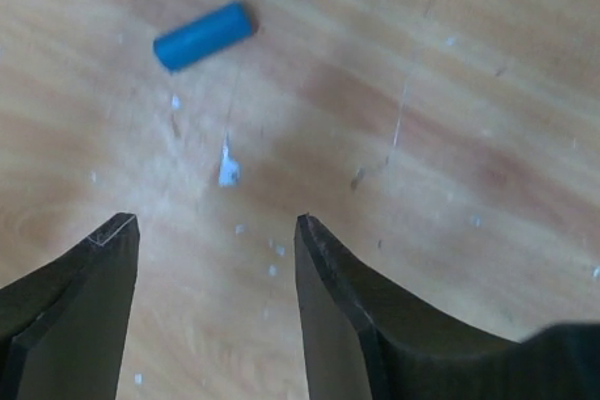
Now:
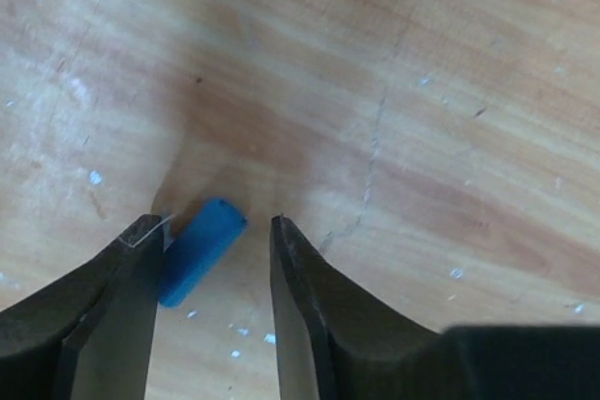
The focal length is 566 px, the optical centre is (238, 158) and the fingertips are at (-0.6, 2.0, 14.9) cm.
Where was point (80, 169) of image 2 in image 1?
[165, 94]
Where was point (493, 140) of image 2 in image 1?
[511, 99]
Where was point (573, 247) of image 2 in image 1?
[590, 208]
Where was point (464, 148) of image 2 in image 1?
[485, 104]
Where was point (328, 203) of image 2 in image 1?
[361, 141]
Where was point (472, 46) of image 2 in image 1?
[493, 14]
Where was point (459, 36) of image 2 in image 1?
[482, 5]
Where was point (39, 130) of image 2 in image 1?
[139, 61]
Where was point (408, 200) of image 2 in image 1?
[431, 146]
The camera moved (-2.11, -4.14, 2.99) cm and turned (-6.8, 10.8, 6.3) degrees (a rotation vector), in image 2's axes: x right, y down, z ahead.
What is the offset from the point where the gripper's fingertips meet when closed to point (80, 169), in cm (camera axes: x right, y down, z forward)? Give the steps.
In image 1: (165, 94)
Lens distortion: small
With the camera's turn undone = (165, 94) rotated by (6.8, -10.8, -6.3) degrees = (39, 35)
Shift in y = 35 - 169 = -134 px
Pixels from centre = 35 - 158 = -123 px
Depth = (focal length * move down - pixels from centre * move ahead) / shift = (566 * (-4.14) - (-123) * 2.99) / (-134) = (-2343.24 - (-367.77)) / (-134) = -1975.47 / (-134) = 14.7 cm
Right of the camera = (x - centre x) * depth / focal length = (80 - 238) * 14.7 / 566 = -4.1 cm
Down from the camera = (y - centre y) * depth / focal length = (169 - 158) * 14.7 / 566 = 0.3 cm
Offset = (right, down, depth) - fingertips = (-4.1, 0.3, 14.7) - (-0.6, 2.0, 14.9) = (-3.5, -1.7, -0.2) cm
Is that point where the fingertips would close? maybe
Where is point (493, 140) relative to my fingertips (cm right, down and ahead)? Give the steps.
In image 1: (511, 99)
Lens distortion: small
With the camera's turn undone = (511, 99) rotated by (6.8, -10.8, -6.3) degrees = (382, 13)
Shift in y = 13 - 140 = -127 px
Pixels from centre = 13 - 158 = -145 px
Depth = (focal length * move down - pixels from centre * move ahead) / shift = (566 * (-4.14) - (-145) * 2.99) / (-127) = (-2343.24 - (-433.55)) / (-127) = -1909.69 / (-127) = 15.0 cm
Right of the camera = (x - centre x) * depth / focal length = (493 - 238) * 15.0 / 566 = 6.8 cm
Down from the camera = (y - centre y) * depth / focal length = (140 - 158) * 15.0 / 566 = -0.5 cm
Offset = (right, down, depth) - fingertips = (6.8, -0.5, 15.0) - (-0.6, 2.0, 14.9) = (7.4, -2.5, 0.1) cm
Is that point where the fingertips would close? no
